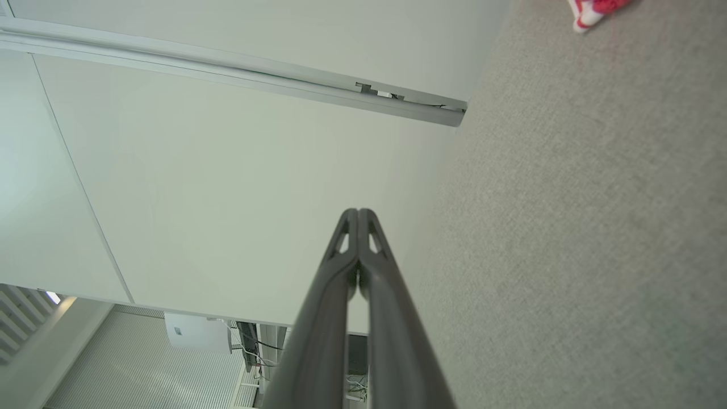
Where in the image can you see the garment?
(594, 10)

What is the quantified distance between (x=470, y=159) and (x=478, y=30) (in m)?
0.386

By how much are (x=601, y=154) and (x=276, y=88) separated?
0.598m

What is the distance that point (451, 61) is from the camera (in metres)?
0.565

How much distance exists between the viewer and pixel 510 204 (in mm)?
215

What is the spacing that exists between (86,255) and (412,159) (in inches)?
46.44

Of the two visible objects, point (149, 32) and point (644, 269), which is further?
point (149, 32)

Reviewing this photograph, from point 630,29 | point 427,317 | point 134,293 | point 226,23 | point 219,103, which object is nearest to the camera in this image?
point 630,29

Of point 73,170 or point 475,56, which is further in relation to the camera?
point 73,170

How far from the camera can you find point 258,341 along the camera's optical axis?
4.483ft

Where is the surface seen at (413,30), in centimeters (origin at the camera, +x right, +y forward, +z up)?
(10.1, 53.3, 33.2)

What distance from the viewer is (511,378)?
18.5 cm

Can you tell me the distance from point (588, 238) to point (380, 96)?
1.774 ft

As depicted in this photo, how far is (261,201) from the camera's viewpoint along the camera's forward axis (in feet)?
2.577

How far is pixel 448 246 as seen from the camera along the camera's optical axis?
1.022ft

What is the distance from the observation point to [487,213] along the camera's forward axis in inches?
9.67

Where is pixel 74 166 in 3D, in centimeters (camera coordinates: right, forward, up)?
(-79.6, 73.1, 9.5)

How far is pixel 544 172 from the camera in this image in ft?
0.606
